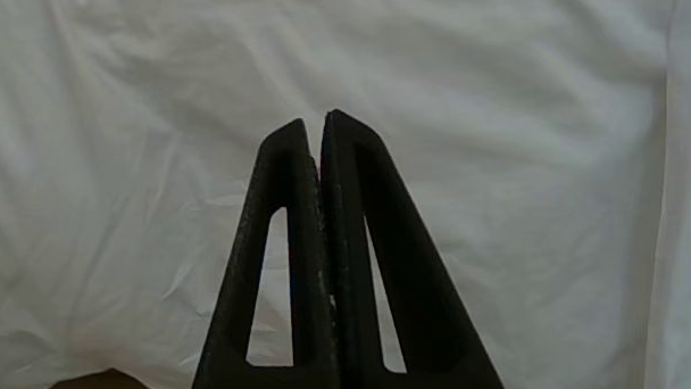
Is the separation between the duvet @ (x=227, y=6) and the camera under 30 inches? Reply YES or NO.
YES
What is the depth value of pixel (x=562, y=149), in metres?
0.433 metres
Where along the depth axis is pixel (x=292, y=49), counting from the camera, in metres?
0.430 metres
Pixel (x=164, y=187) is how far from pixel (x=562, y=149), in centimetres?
24.7 centimetres
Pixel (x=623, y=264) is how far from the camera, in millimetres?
459 millimetres
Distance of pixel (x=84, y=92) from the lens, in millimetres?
453 millimetres
